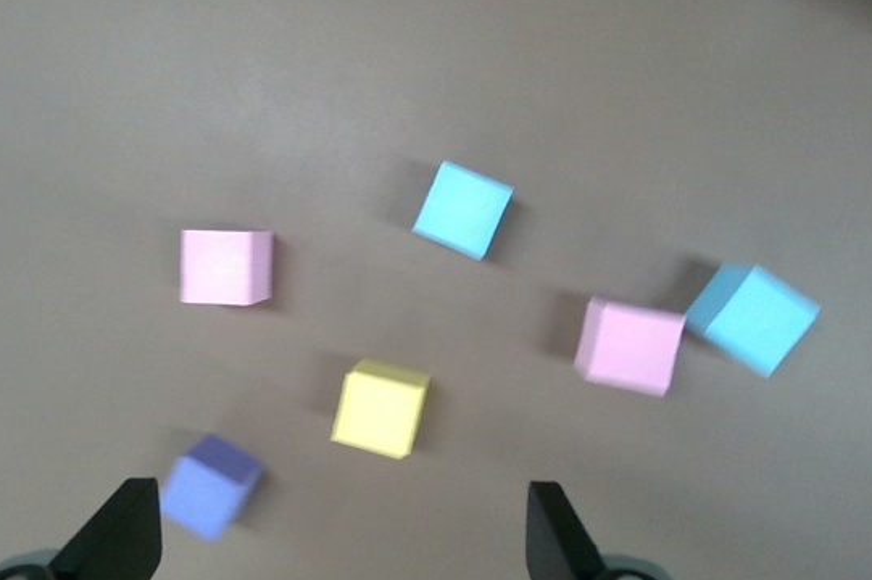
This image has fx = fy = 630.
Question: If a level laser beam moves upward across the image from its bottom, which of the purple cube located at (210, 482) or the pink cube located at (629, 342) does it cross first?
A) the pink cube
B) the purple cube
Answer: B

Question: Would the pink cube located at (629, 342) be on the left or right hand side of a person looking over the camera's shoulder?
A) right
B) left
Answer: A

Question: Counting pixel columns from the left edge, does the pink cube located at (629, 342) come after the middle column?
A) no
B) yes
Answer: B

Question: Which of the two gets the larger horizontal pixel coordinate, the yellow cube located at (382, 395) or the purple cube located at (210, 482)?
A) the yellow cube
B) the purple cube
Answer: A

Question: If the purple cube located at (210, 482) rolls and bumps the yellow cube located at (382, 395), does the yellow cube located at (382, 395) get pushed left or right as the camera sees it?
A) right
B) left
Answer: A

